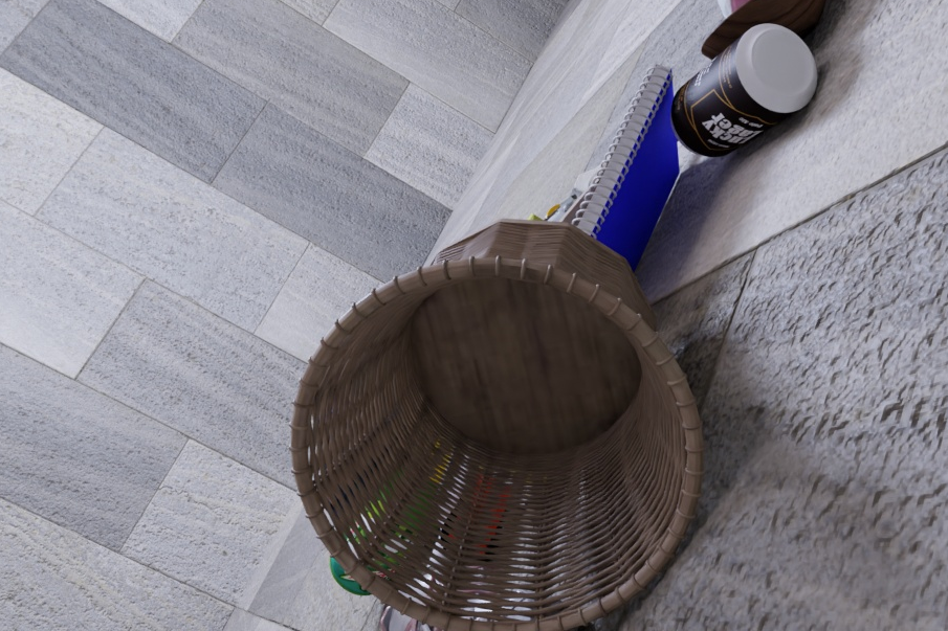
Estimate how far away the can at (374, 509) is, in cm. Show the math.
Opposite edges: (437, 467), (347, 591)
Physical size: about 17.1 cm
Size in pixels = sqrt((437 - 347)^2 + (591 - 467)^2) = 153 px
Focal length: about 960 px
Distance = focal length * physical size / size in pixels = 960 * 17.1 / 153 = 107.3 cm
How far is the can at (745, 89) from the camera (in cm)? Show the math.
Opposite edges: (675, 133), (810, 49)
Physical size: about 12.7 cm
Size in pixels = sqrt((810 - 675)^2 + (133 - 49)^2) = 159 px
Distance = focal length * physical size / size in pixels = 960 * 12.7 / 159 = 76.7 cm
